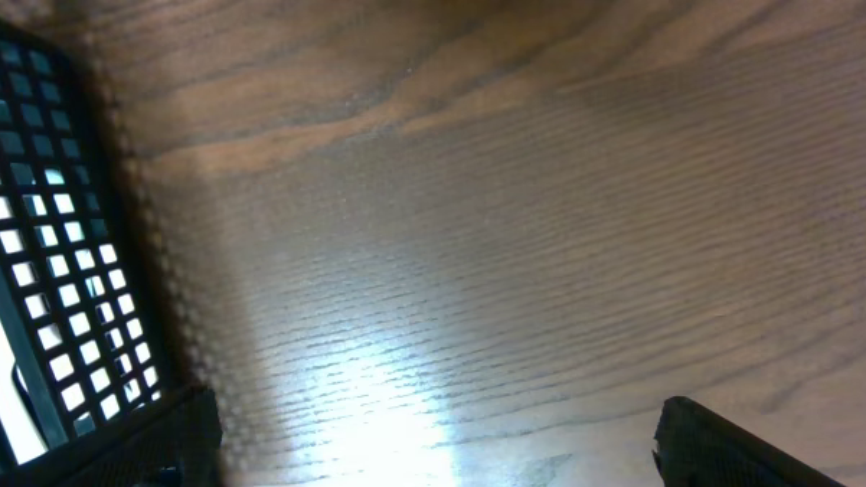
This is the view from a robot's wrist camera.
### What forward advance puts the fingertips level with the black basket at (61, 281)?
8.9 centimeters

### How far sideways must you move the gripper to be aligned with the black basket at (61, 281)?
left 14.7 centimeters

